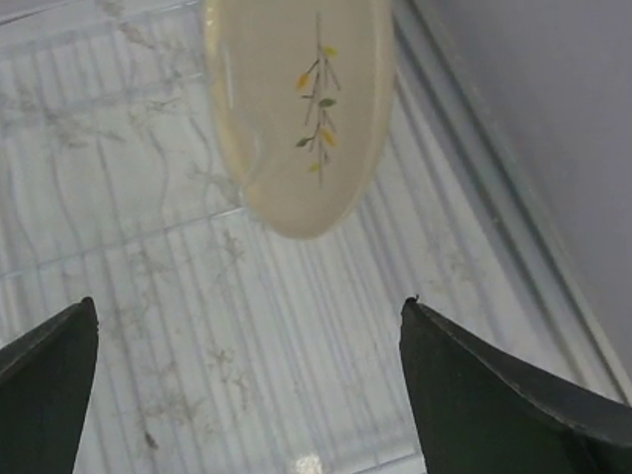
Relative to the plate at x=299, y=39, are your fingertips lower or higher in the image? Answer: The fingertips are lower in the image.
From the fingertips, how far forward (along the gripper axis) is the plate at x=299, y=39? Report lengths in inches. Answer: Ignoring sideways offset, the plate at x=299, y=39 is ahead of the fingertips along the gripper's pointing direction by 8.3 in.
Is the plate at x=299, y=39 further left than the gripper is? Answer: no
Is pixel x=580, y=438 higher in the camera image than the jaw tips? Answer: No.
